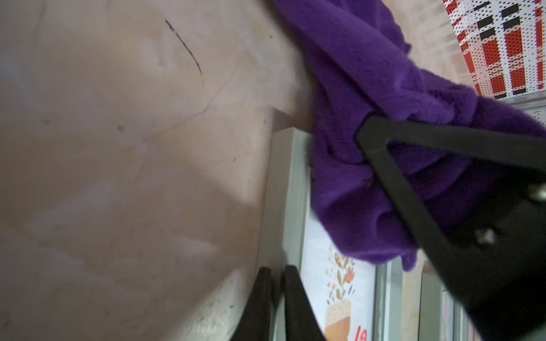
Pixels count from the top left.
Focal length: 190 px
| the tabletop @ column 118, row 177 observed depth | 3 in |
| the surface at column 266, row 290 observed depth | 3 in |
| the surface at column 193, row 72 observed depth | 3 in |
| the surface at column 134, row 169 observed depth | 3 in |
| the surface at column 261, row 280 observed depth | 3 in |
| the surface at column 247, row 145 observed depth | 4 in |
